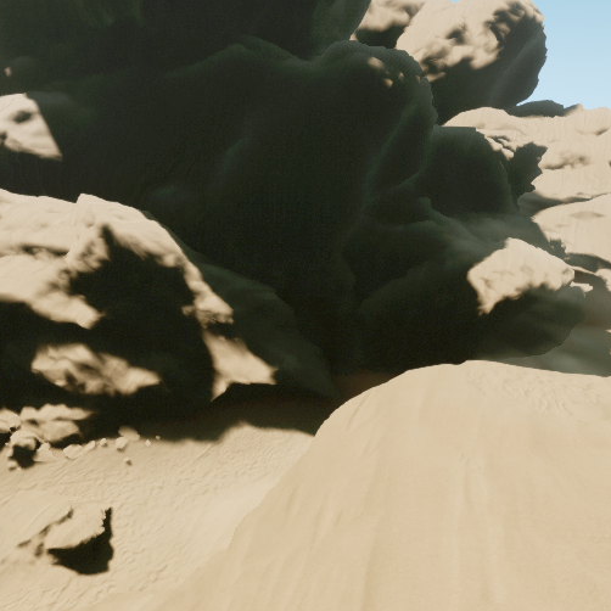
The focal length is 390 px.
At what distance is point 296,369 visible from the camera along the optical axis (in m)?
26.5

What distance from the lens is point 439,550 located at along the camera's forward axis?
6051 millimetres

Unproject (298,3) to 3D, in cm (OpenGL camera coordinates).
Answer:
(-73, 3198, -4168)

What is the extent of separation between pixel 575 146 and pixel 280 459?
264 feet

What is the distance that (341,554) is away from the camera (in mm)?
6985

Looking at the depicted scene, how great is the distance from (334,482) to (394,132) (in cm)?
3646

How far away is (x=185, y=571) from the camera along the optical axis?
15280 millimetres

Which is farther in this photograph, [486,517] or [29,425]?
[29,425]

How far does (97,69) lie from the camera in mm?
38587

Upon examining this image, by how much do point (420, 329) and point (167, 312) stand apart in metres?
18.4

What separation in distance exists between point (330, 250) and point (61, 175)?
77.1 ft

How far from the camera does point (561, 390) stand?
33.0ft

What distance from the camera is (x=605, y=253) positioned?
57987mm

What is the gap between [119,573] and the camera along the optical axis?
48.4 ft

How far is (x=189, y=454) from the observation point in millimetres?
21637

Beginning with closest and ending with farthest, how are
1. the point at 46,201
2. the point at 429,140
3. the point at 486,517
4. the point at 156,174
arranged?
the point at 486,517
the point at 46,201
the point at 156,174
the point at 429,140

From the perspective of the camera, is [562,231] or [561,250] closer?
[561,250]

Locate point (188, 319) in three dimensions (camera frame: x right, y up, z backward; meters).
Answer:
(-7.68, -0.94, -25.34)

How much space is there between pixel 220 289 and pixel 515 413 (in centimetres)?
2193

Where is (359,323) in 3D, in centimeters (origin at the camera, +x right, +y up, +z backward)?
(451, -151, -3256)

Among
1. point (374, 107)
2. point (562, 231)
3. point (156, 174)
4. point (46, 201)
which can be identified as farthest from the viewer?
point (562, 231)

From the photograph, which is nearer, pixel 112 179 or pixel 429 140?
pixel 112 179

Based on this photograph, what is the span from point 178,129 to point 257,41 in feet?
39.8
